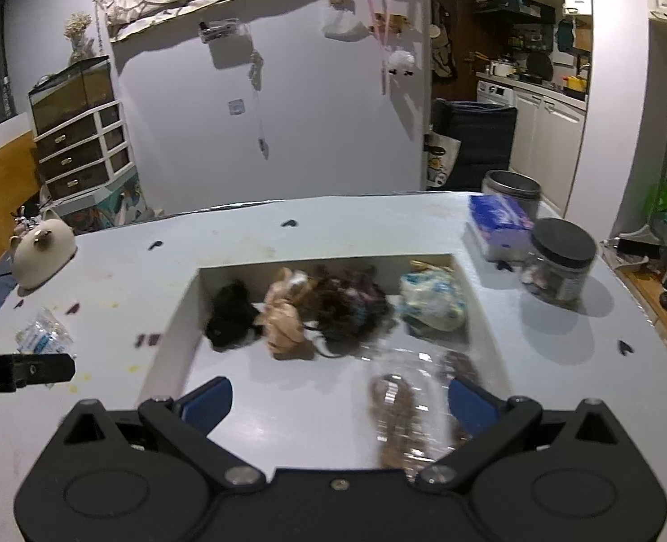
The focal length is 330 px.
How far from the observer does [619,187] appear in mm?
1163

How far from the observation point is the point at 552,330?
33.2 centimetres

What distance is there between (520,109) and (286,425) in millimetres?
2636

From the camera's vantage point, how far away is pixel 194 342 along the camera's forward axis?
14.14 inches

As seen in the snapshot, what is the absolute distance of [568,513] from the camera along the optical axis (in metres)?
0.034

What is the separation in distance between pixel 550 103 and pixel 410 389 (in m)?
2.230

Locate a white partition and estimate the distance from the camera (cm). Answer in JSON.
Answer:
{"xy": [268, 97], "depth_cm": 105.3}

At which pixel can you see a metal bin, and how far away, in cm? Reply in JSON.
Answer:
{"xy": [511, 189], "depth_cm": 49.9}

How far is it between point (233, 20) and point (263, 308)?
102.6 cm

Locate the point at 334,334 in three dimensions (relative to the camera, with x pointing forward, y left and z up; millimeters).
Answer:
(337, -1, -65)

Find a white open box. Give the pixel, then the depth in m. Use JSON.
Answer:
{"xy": [174, 318], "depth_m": 0.329}

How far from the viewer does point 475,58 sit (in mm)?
2489

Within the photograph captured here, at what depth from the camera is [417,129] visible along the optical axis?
1134mm

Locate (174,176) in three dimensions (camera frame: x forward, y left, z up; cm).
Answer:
(120.9, 64.2, 39.2)

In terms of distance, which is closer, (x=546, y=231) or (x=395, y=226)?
(x=546, y=231)

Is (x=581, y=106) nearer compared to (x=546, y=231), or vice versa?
(x=546, y=231)

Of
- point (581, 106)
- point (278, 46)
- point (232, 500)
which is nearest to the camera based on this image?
point (232, 500)

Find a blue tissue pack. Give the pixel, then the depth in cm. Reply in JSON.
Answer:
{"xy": [497, 225], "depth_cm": 42.2}

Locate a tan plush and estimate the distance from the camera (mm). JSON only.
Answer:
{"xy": [284, 319], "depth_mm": 331}

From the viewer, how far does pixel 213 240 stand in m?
0.552

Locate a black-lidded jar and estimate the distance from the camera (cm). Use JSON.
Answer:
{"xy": [558, 261], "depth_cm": 33.5}

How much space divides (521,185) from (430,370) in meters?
0.431

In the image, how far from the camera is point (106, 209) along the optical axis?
0.974 m
